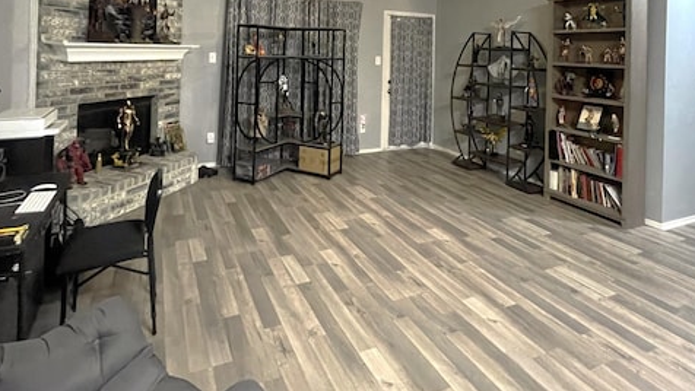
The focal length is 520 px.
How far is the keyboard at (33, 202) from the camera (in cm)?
242.5
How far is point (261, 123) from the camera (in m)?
6.152
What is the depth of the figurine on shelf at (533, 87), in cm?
570.7
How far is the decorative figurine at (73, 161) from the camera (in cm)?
411.3
